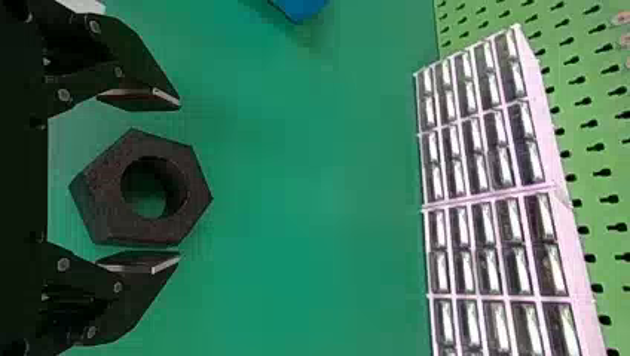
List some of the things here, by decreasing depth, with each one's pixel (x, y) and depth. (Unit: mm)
- green pegboard: [577, 46]; 658 mm
- white tray with metal bars: [507, 270]; 505 mm
- green pegboard: [309, 241]; 418 mm

